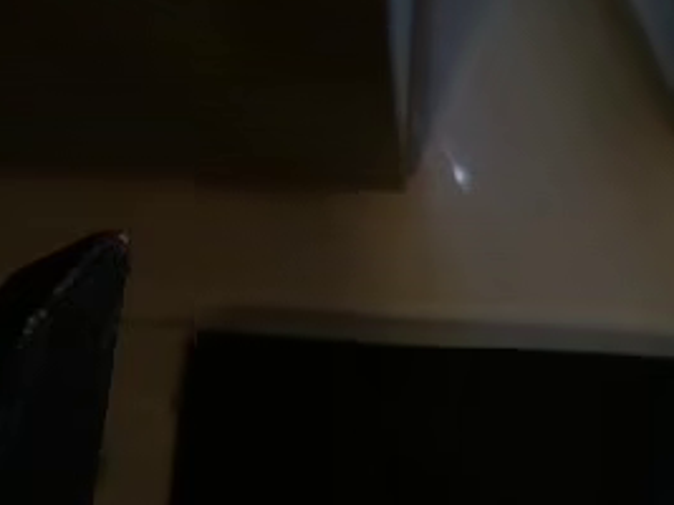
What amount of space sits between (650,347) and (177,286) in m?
0.361

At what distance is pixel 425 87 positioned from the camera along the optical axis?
0.802 meters

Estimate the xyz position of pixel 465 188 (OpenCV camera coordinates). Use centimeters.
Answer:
(10.0, -5.1, 78.7)

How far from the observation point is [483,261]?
0.777 metres

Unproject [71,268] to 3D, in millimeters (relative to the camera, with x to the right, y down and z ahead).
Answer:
(-26, 1, 100)

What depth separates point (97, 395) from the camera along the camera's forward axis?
104 mm

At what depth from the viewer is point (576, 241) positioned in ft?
2.528

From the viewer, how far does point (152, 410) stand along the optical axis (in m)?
0.788

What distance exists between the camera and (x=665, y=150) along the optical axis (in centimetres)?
77.4

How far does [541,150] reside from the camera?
785mm

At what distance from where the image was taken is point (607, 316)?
759 mm

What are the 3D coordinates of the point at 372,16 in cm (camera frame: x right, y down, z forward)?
(1.6, -10.9, 45.9)

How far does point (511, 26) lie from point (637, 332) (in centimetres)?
25.8

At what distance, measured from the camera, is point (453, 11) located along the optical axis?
809 millimetres
